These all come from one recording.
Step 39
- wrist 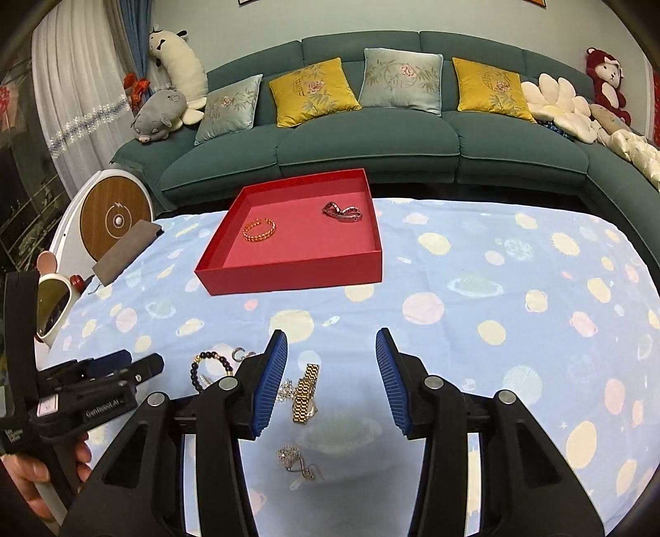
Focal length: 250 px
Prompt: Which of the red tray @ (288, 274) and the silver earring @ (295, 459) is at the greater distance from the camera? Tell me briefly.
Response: It would be the red tray.

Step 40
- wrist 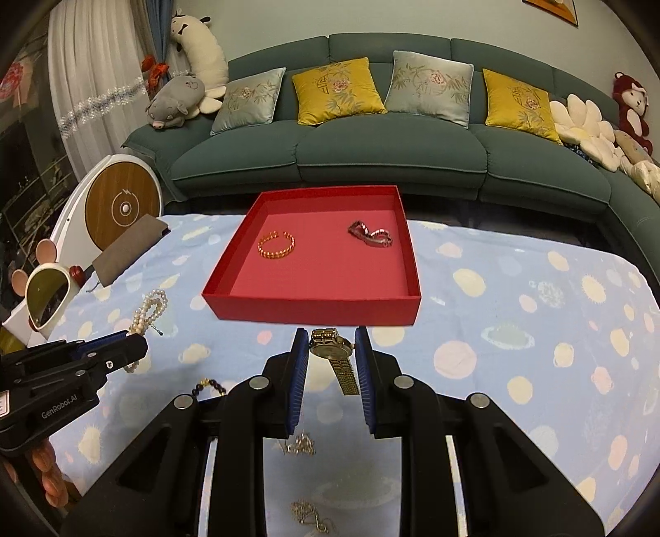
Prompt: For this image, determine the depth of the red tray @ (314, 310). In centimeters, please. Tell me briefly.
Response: That's 25.8 cm.

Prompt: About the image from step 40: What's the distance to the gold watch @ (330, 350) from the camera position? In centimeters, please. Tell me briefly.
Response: 12.5 cm from the camera.

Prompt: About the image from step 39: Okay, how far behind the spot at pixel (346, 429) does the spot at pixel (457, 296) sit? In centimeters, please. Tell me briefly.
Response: 8.1 cm more distance.

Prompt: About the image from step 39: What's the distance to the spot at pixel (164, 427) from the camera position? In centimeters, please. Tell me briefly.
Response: Roughly 5.2 cm.

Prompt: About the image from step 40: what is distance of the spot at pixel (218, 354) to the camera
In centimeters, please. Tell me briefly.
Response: Roughly 26.4 cm.

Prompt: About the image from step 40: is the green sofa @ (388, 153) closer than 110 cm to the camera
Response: yes

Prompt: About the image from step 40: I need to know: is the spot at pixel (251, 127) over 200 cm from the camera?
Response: no

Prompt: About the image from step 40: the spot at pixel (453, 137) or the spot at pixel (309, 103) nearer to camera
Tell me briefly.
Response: The spot at pixel (453, 137).

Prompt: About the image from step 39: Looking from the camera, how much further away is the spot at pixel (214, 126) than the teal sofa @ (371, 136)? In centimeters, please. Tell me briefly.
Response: About 33.8 cm further away.

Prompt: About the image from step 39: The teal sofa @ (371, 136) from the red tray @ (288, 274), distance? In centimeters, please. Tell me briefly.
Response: approx 75.1 cm

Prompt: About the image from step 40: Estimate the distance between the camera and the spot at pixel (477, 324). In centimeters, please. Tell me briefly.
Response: Its depth is about 25.2 cm.

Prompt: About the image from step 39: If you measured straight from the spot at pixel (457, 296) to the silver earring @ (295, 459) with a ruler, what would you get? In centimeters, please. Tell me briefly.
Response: It's about 24.3 cm.

